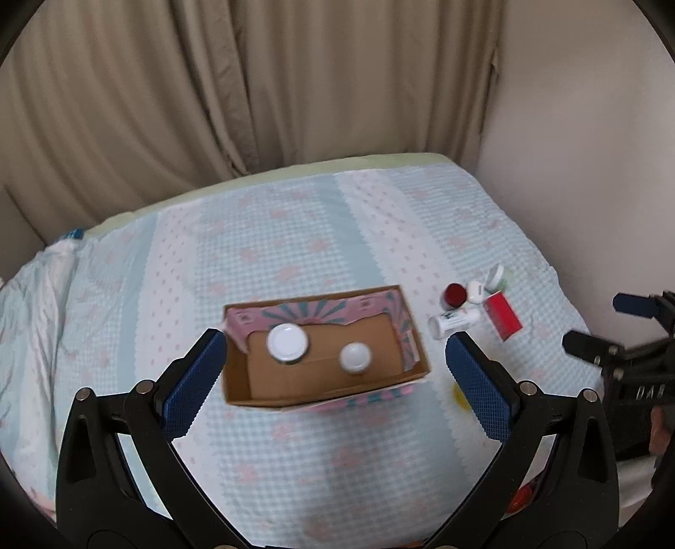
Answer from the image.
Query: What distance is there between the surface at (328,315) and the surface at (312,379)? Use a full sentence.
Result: A straight line from the surface at (328,315) to the surface at (312,379) would be 12.2 centimeters long.
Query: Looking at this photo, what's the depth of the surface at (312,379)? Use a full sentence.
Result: The camera sees the surface at (312,379) at a depth of 43.7 centimeters.
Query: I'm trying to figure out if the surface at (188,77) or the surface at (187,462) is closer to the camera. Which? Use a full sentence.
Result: From the camera's viewpoint, the closer of the surface at (188,77) and the surface at (187,462) is the surface at (187,462).
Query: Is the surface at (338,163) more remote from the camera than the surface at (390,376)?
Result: yes
